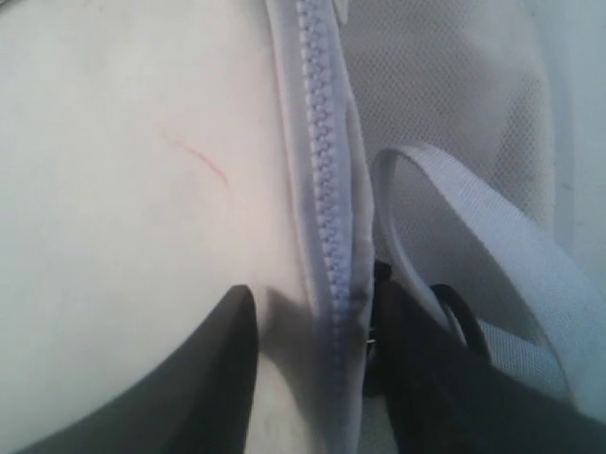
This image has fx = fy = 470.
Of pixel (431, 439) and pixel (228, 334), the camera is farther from pixel (228, 334).
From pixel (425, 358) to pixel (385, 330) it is 2.3 cm.
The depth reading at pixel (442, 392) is 7.0 cm.
